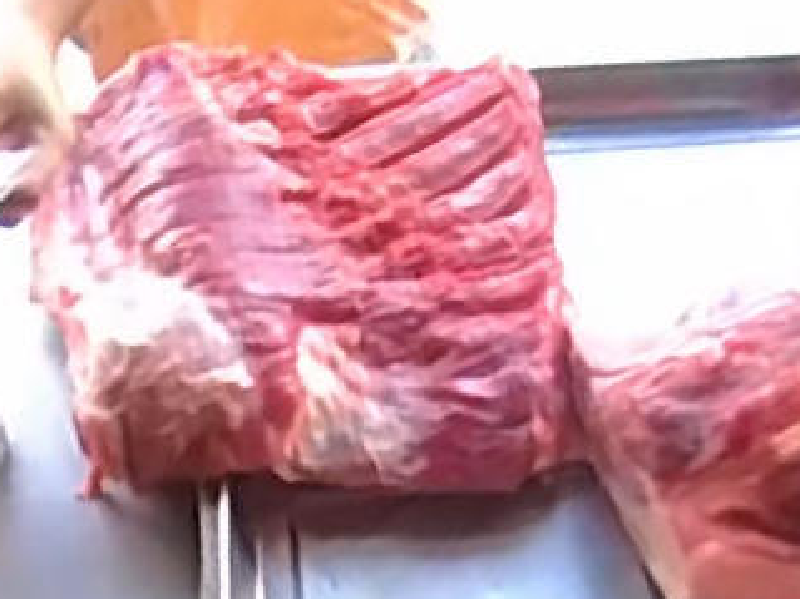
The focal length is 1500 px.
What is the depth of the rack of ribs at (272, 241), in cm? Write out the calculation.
Edges: (33, 266), (562, 269)
Actual span ≈ 29.0 cm
Span in the image = √((562 − 33)² + (269 − 266)²) = 529 px
Distance = focal length × actual span / span in the image = 1500 × 29.0 / 529 = 82.2 cm
